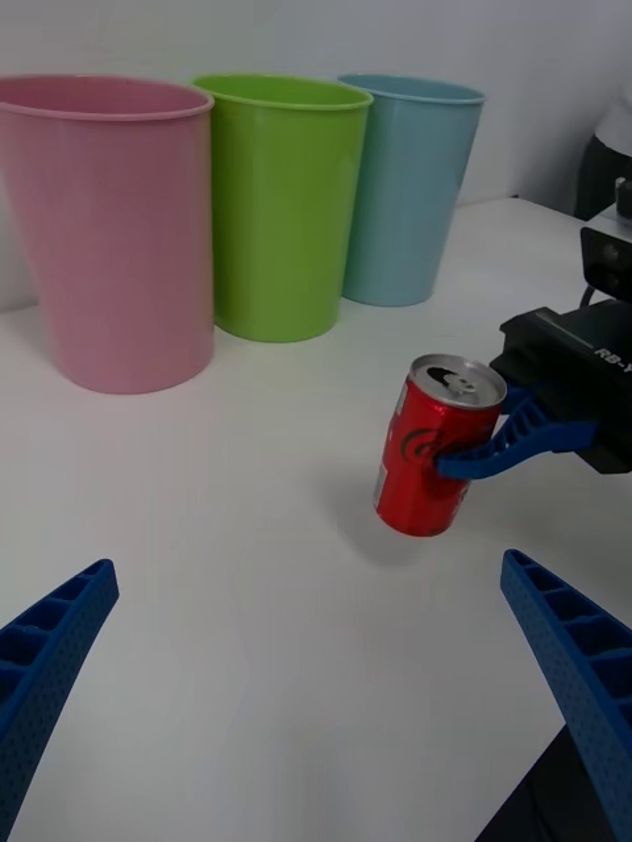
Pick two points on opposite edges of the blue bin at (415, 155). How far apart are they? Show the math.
Physical span ≈ 25.5 cm
Edges: (411, 78), (411, 303)
Span in pixels = 303 - 78 = 225 px
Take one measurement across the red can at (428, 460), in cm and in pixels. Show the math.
Physical span ≈ 9.8 cm
Edges: (403, 532), (465, 359)
Span in pixels = √((465 - 403)² + (532 - 359)²) = 184 px
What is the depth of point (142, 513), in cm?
33.5
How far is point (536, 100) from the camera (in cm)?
93.6
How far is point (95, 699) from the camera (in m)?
0.242
